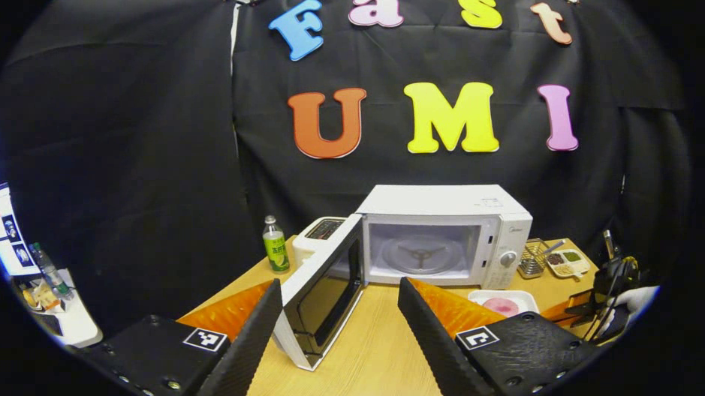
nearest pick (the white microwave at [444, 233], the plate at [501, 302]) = plate
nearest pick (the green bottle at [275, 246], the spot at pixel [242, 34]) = green bottle at [275, 246]
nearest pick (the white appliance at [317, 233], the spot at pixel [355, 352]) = spot at pixel [355, 352]
